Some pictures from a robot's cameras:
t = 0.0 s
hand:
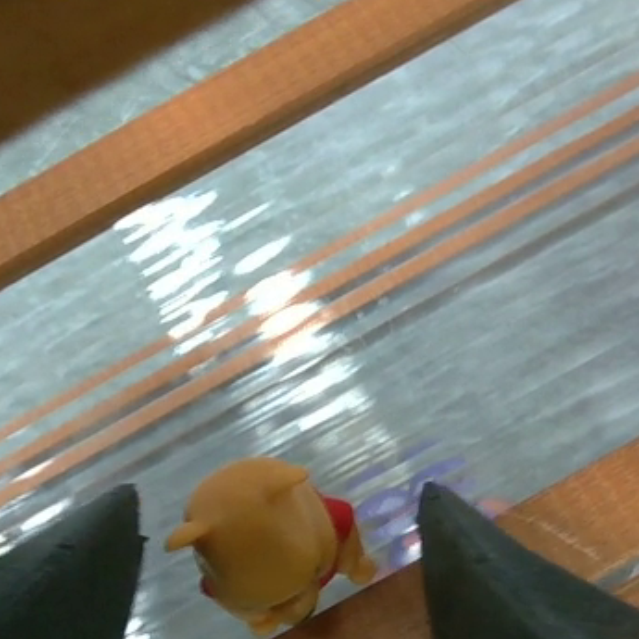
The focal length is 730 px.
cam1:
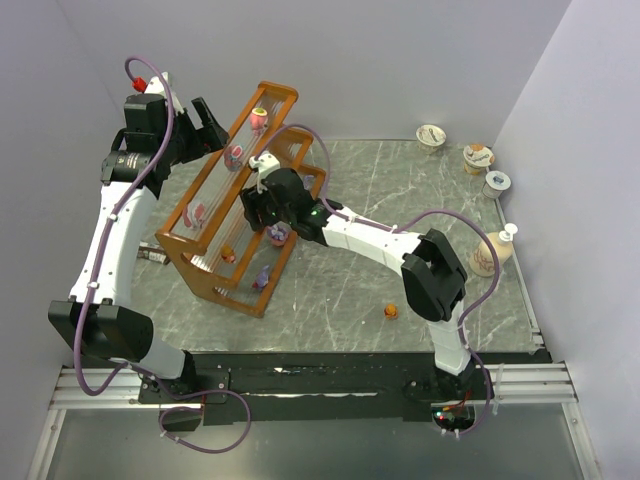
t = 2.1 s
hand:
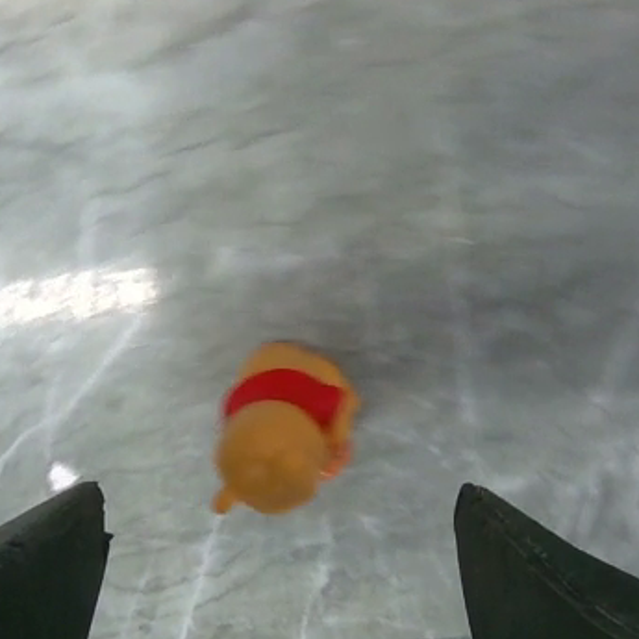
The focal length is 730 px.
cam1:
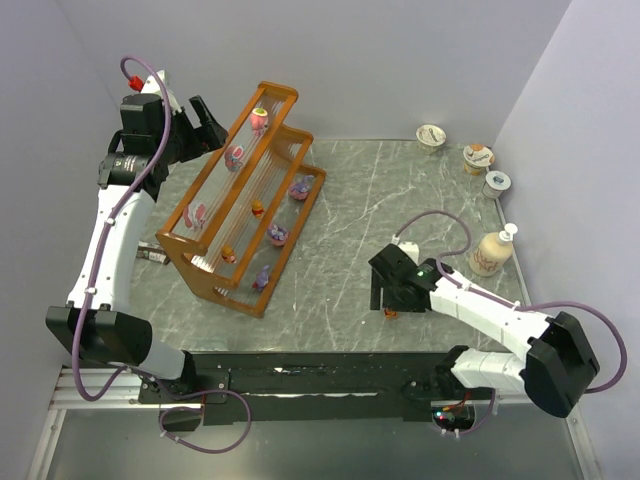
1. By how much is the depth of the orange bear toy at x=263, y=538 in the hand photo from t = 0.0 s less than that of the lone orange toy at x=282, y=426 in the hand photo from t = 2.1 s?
3.4 cm.
